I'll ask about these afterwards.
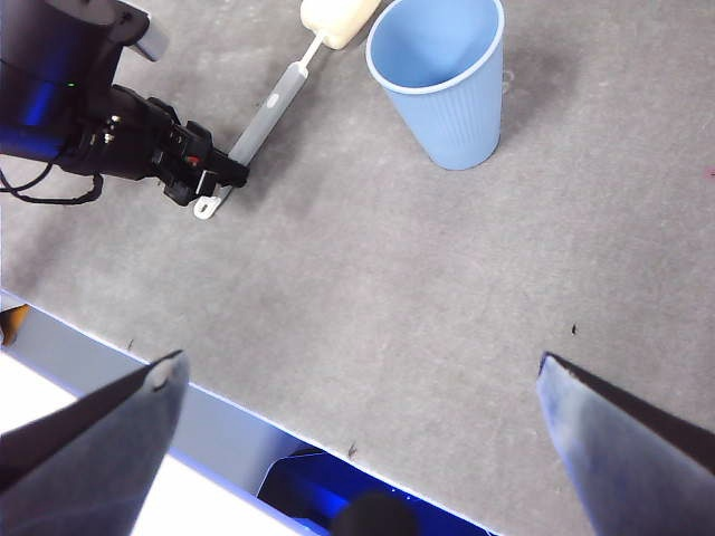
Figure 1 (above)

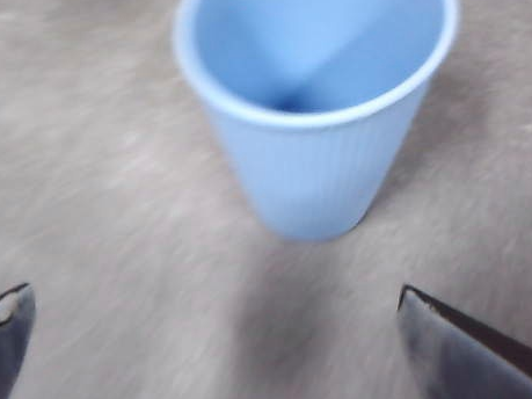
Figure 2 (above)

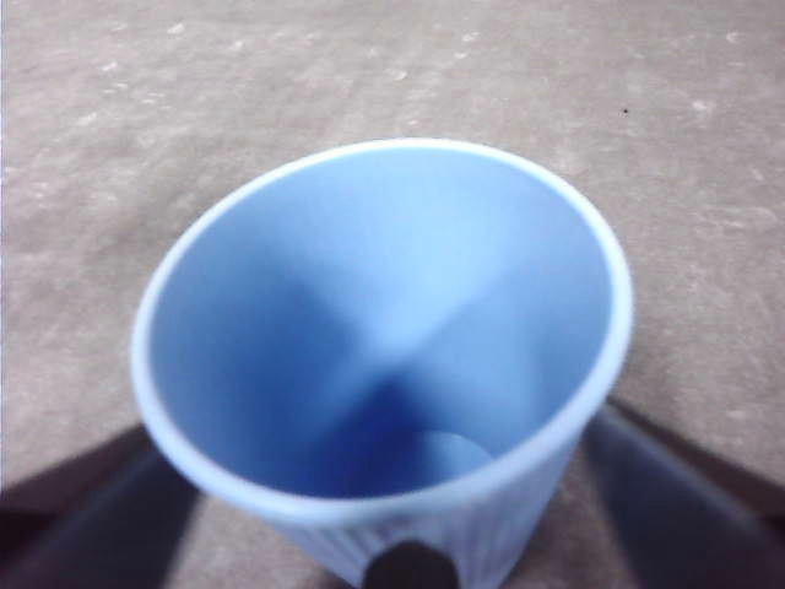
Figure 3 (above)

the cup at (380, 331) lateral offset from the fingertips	left by 0.5 cm
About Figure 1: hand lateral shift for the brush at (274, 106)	left by 8.1 cm
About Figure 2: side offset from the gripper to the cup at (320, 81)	right by 4.3 cm
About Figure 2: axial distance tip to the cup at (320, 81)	10.6 cm
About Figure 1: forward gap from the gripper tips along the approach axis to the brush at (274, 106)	35.3 cm
